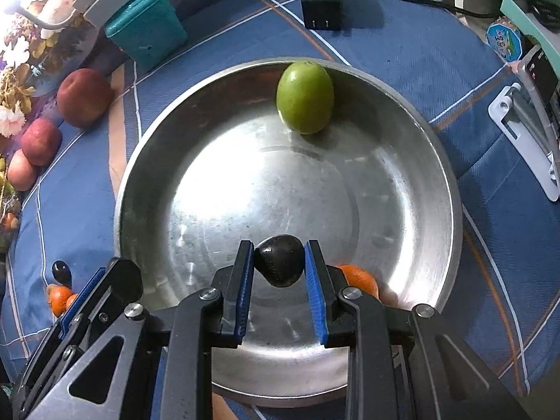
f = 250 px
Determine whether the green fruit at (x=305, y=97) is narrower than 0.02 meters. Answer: no
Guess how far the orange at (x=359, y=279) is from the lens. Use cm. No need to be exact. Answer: 12 centimeters
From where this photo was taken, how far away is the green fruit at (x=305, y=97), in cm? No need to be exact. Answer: 14 centimeters
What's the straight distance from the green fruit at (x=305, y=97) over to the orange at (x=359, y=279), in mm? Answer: 112 millimeters
